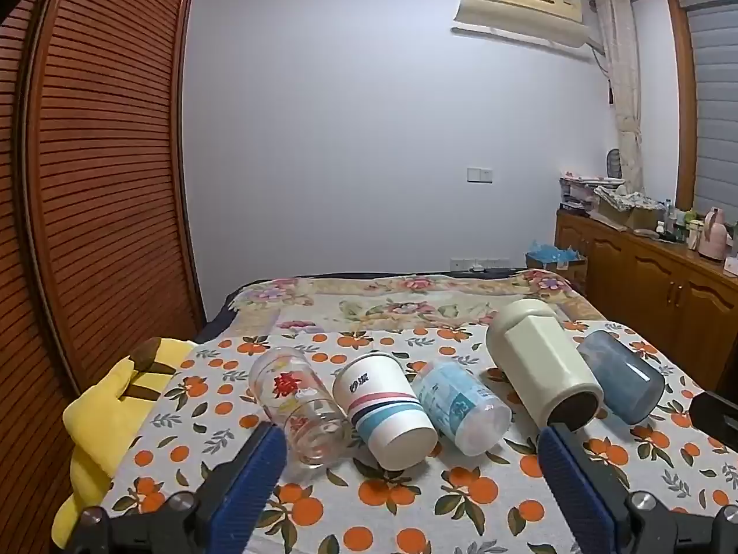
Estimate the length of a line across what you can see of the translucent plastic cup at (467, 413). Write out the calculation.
Physical size ≈ 8.9 cm
Edge pixels: (424, 373), (497, 441)
Size in pixels = √((497 − 424)² + (441 − 373)²) = 100 px
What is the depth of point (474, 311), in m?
1.236
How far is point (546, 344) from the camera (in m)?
0.322
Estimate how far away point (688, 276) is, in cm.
121.0
